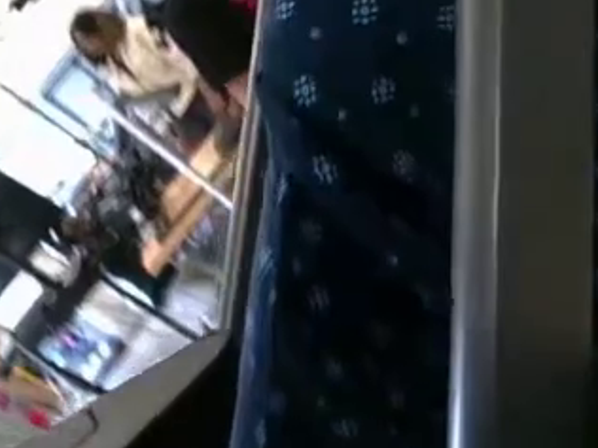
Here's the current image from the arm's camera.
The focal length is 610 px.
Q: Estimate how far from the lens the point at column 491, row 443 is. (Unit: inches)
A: It's 3.2 inches away.
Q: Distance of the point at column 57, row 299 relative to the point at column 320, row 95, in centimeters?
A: ~304.2 centimeters
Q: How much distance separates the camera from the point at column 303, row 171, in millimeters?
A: Somewhere near 126 millimeters.
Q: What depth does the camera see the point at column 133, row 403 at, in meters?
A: That's 0.076 meters.
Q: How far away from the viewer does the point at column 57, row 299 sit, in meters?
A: The depth is 2.925 meters.
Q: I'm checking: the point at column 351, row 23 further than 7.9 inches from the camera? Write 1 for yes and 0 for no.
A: 0
